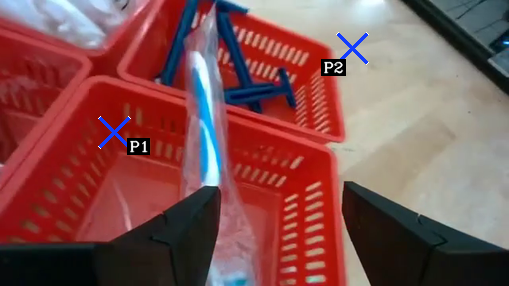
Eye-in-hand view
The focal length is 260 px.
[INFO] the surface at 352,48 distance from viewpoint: 381 millimetres
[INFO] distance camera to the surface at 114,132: 164 millimetres
